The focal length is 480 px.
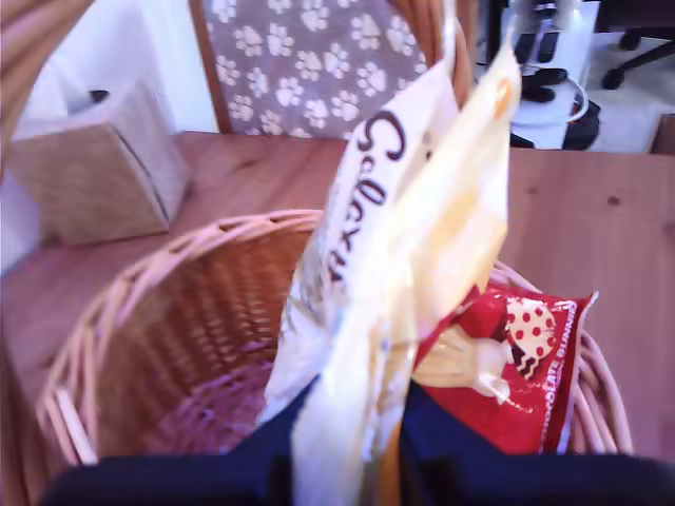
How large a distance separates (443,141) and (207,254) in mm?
170

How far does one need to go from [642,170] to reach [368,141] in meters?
0.398

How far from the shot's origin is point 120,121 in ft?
1.372

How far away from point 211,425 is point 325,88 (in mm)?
390

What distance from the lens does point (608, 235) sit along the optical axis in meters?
0.360

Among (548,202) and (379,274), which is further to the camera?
(548,202)

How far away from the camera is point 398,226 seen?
9.1 centimetres

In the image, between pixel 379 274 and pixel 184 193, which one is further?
pixel 184 193

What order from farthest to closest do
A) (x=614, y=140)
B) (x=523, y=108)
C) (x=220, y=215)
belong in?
1. (x=614, y=140)
2. (x=523, y=108)
3. (x=220, y=215)

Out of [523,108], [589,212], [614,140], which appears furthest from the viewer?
[614,140]

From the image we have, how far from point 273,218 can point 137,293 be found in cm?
7.6

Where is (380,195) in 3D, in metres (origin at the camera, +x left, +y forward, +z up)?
(-0.007, 0.095, 0.013)

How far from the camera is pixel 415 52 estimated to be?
0.465 meters

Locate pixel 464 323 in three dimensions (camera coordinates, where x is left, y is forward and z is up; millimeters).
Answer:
(-36, 144, -19)

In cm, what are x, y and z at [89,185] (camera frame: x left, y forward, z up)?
(23.5, 44.1, 6.8)

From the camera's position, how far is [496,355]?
0.478ft

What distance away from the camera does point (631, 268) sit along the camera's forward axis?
0.333m

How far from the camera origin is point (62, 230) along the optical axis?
47.8 centimetres

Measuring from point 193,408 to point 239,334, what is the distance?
4.7cm

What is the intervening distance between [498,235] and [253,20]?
50.8 centimetres

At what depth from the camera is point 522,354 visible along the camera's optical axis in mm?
149

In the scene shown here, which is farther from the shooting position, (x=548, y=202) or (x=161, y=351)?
(x=548, y=202)

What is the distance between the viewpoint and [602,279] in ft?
1.084
